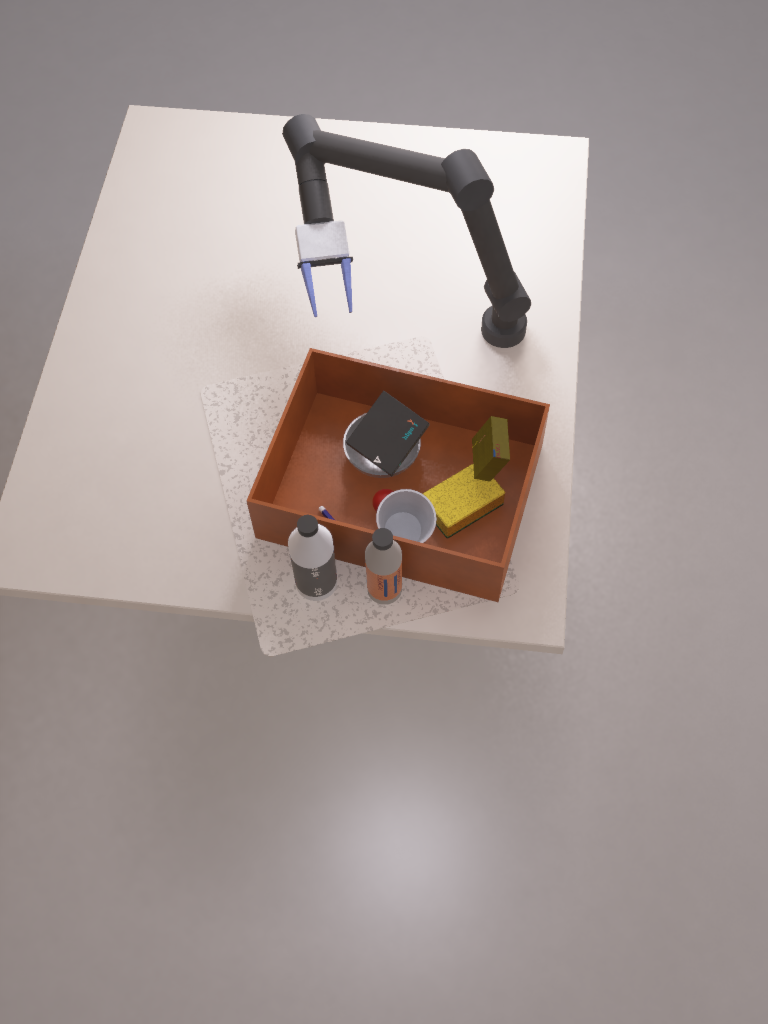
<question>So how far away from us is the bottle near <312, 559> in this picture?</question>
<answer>approx. 168 cm</answer>
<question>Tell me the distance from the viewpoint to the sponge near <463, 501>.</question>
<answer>approx. 183 cm</answer>
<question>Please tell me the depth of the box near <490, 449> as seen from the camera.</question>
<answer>approx. 179 cm</answer>
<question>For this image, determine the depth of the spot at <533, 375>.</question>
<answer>approx. 200 cm</answer>
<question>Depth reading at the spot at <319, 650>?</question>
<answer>approx. 261 cm</answer>
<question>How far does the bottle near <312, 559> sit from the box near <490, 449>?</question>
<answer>approx. 34 cm</answer>
